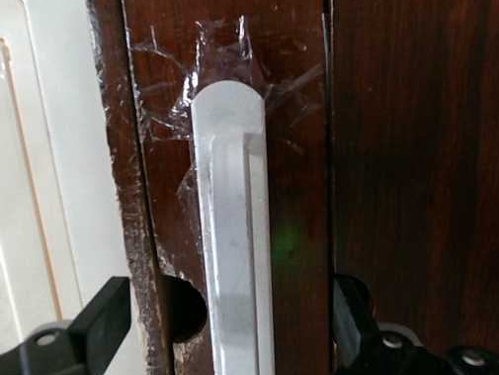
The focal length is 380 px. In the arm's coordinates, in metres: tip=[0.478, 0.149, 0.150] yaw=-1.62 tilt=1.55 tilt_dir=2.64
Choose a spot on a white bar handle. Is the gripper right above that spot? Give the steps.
White bar handle: pixel (232, 247)
Going straight down, the gripper lands at: (259, 266)
Offset right in the image: about -0.008 m
Offset up in the image: about 0.024 m
Image right, in the arm's axes = (cos(yaw), sin(yaw)) = (cos(-1.62), sin(-1.62)) = (-0.049, -0.999)
Image up, in the arm's axes = (-sin(yaw), cos(yaw)) = (0.999, -0.049)
Move = offset right * image right + offset up * image up = -0.008 * (-0.049, -0.999) + 0.024 * (0.999, -0.049) = (0.024, 0.007) m
Target = tip + move = (0.478, 0.149) + (0.024, 0.007) = (0.502, 0.156) m
Distance to move = sqrt(0.024^2 + 0.007^2) = 0.025 m
Lined up (within 0.02 m)? 0.025 >= 0.02, so no
